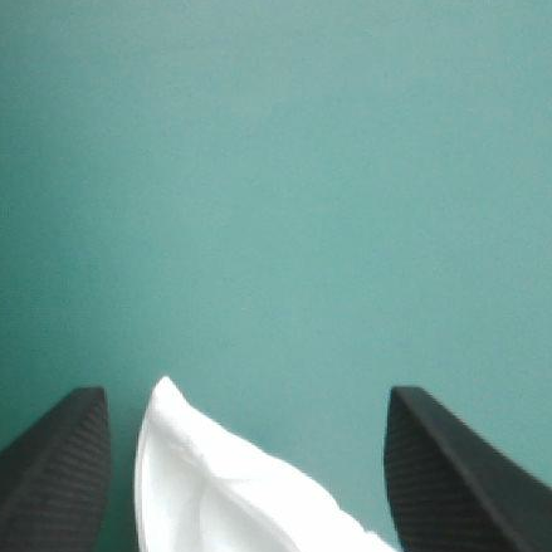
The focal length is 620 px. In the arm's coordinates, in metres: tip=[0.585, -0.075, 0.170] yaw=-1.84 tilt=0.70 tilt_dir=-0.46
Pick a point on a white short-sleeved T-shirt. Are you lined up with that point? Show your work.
White short-sleeved T-shirt: at (228, 526)
Where the gripper would land, going straight down: (216, 446)
Offset right in the image ≈ 0.004 m
Offset up in the image ≈ -0.022 m
Image right, in the arm's axes = (cos(yaw), sin(yaw)) = (cos(-1.84), sin(-1.84)) = (-0.266, -0.964)
Image up, in the arm's axes = (-sin(yaw), cos(yaw)) = (0.964, -0.266)
Move = offset right * image right + offset up * image up = 0.004 * (-0.266, -0.964) + (-0.022) * (0.964, -0.266) = (-0.022, 0.002) m
Target = tip + move = (0.585, -0.075) + (-0.022, 0.002) = (0.563, -0.073) m
Distance to move = sqrt((-0.022)^2 + 0.002^2) = 0.022 m
Lined up (within 0.02 m)? 0.022 >= 0.02, so no
